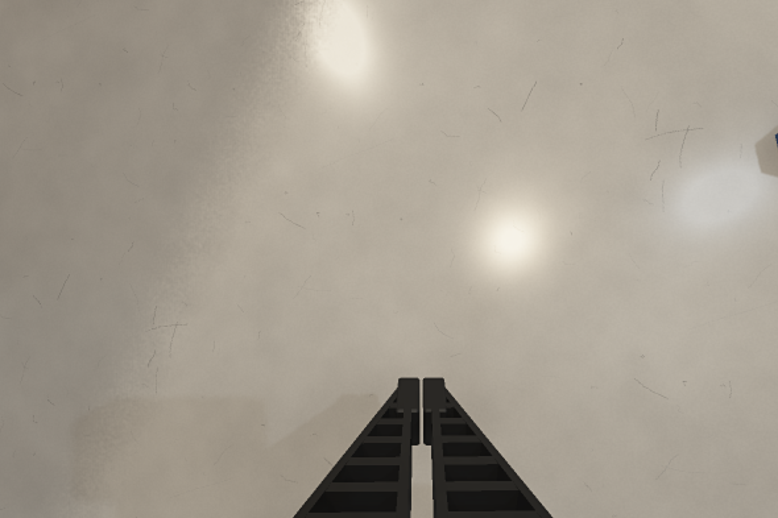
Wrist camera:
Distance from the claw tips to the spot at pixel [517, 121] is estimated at 116 mm.
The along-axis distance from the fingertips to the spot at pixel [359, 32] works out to 103 mm.
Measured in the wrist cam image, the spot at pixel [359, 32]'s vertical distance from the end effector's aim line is 115 mm up.
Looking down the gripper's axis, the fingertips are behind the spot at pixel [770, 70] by 71 mm.
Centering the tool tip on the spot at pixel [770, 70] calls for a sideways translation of 134 mm right.
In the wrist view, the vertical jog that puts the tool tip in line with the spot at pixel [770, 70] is 96 mm up.
